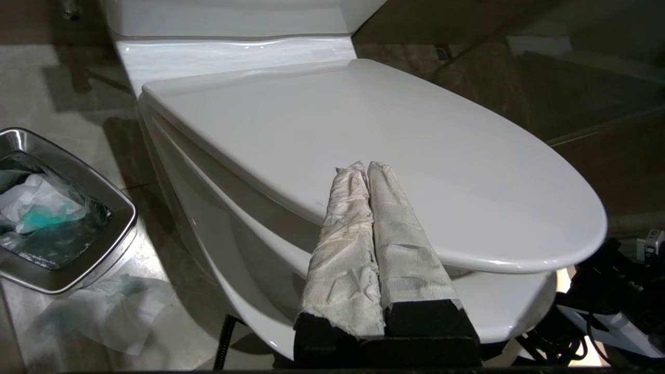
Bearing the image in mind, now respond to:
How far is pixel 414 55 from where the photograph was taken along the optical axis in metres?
1.257

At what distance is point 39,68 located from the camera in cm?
76.1

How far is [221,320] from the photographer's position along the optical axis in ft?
2.709

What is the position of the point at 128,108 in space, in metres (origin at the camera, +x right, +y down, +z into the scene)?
(-0.500, -0.207, 0.815)

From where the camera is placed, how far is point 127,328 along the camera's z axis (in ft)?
2.397

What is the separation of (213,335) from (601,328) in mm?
788

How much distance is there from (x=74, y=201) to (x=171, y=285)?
0.301 m

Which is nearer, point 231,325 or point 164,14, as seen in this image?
point 164,14

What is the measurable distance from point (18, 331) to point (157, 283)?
0.246m

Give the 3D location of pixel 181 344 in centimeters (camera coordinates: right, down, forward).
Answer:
(-35.1, 34.7, 77.3)

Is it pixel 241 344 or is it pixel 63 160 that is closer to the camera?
pixel 63 160

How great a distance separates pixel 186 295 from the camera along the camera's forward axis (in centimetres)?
80.0

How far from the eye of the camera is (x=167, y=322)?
2.523 feet

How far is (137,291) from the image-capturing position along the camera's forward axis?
754 millimetres

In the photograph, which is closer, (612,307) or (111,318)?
(612,307)

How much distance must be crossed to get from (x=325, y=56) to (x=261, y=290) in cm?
42.8

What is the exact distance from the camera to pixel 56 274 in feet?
1.565

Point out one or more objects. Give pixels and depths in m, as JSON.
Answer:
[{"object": "steel bin", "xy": [78, 270], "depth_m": 0.485}]
